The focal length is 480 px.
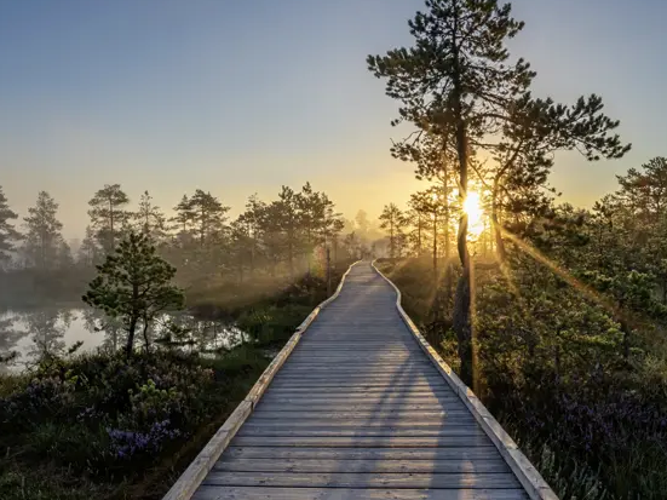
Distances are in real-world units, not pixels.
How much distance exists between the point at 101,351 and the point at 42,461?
6.49 metres

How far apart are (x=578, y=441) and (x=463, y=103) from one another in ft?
31.5

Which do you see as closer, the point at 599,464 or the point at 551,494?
the point at 551,494

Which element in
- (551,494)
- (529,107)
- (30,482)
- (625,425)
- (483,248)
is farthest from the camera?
(483,248)

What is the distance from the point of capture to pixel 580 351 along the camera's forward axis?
9.12 meters

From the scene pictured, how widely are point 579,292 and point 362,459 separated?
722cm

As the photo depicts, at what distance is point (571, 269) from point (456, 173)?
5497 mm

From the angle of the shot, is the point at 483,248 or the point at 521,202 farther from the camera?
the point at 483,248

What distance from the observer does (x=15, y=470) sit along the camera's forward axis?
6.27 metres

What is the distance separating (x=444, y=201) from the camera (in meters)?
15.0

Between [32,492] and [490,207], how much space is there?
468 inches

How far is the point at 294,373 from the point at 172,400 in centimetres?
217

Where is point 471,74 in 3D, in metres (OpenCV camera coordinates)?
(3.77, -4.80, 13.18)

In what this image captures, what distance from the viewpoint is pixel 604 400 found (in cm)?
781

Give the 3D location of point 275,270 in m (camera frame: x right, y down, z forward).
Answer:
(-8.52, 3.05, 69.29)

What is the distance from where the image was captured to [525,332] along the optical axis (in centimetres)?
977

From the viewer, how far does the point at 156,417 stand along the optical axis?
7.59m

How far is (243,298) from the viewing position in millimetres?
34325

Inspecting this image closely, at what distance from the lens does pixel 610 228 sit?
45.9 ft

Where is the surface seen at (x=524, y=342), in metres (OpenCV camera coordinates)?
(3.88, 1.88, 9.78)

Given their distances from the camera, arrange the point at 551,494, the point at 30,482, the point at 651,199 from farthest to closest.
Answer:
the point at 651,199 > the point at 30,482 > the point at 551,494

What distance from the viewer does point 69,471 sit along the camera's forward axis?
20.0 feet

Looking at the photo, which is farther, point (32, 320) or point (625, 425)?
point (32, 320)
